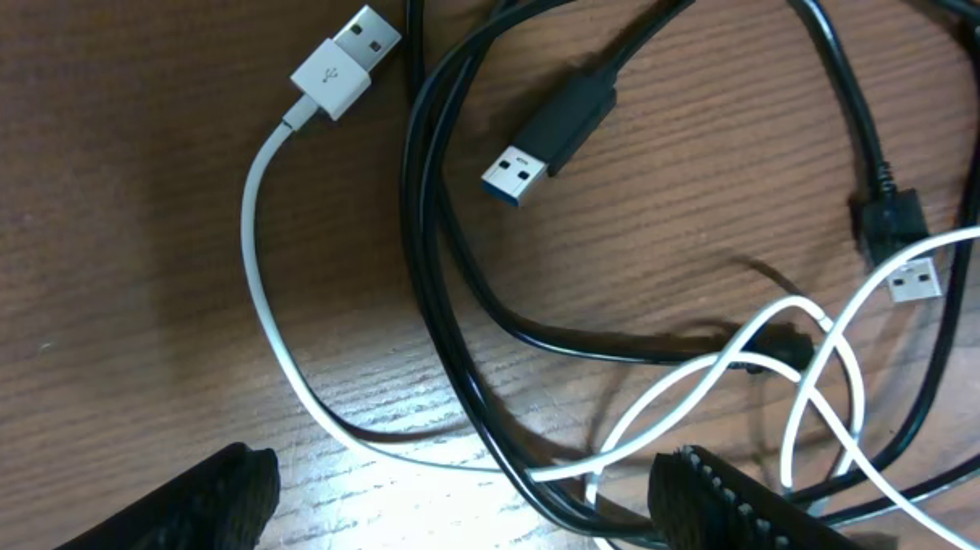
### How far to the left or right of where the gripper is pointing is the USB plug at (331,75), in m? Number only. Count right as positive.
-0.031

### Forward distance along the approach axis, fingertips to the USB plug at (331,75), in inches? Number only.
2.4

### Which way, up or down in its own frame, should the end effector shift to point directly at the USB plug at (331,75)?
up

